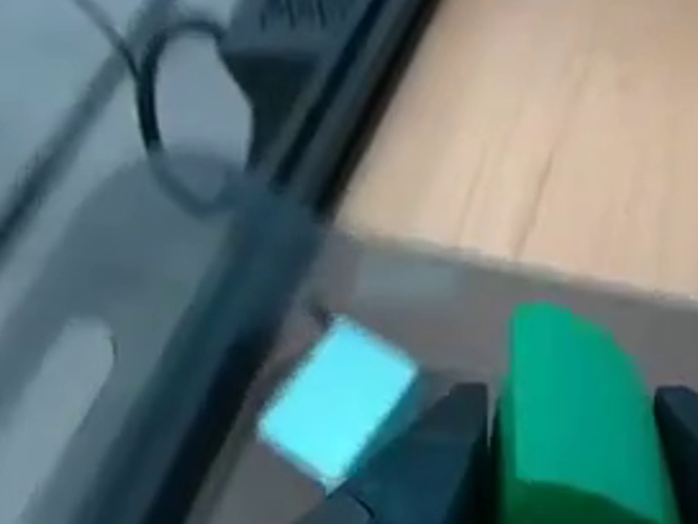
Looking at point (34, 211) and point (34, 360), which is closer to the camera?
point (34, 360)

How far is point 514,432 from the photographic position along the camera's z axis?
0.284 ft

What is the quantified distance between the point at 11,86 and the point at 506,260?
1.741 m

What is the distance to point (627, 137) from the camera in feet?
0.833

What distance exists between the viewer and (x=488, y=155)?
268 mm

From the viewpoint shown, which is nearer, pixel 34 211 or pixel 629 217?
pixel 629 217

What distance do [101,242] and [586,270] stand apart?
12.9cm

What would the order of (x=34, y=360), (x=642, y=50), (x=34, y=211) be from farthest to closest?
(x=34, y=211), (x=642, y=50), (x=34, y=360)

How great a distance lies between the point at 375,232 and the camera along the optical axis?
10.56 inches

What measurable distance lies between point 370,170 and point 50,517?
5.56 inches

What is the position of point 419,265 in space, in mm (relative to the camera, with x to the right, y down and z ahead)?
(21, 1, 237)

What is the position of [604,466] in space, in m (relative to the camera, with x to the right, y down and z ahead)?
(0.026, 0.020, 0.080)

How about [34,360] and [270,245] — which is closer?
[34,360]

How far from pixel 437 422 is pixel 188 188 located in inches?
4.84

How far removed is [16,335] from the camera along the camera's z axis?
0.611ft

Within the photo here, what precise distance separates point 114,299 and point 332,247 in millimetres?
62

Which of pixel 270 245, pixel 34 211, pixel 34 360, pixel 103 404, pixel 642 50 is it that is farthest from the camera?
pixel 34 211

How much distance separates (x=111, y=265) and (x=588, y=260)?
128 mm

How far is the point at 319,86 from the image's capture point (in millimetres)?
281

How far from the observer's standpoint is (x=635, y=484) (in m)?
0.079

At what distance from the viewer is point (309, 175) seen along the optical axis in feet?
0.872

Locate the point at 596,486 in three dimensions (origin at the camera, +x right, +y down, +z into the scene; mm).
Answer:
(24, 21, 76)

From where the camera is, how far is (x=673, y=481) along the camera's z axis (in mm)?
90
